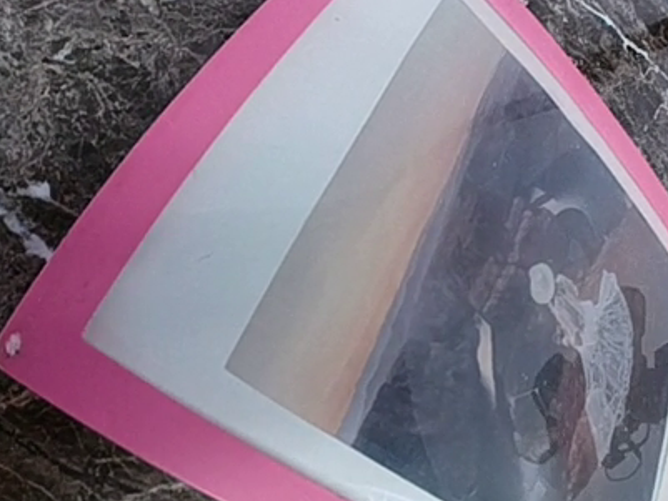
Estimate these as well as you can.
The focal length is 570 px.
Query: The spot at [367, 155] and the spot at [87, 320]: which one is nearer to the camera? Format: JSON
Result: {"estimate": "spot at [87, 320]"}
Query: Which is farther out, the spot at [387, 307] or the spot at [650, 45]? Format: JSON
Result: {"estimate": "spot at [650, 45]"}
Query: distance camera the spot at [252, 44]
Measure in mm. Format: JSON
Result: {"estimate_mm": 223}
